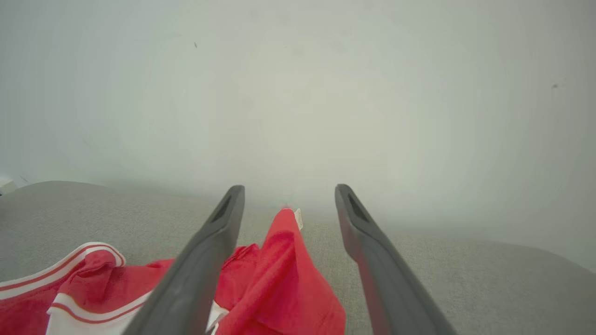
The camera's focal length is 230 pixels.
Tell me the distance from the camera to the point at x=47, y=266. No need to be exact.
22 cm

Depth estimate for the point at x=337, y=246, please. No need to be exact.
29 cm

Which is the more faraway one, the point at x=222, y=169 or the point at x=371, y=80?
The point at x=222, y=169

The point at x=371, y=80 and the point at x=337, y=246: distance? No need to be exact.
24 cm

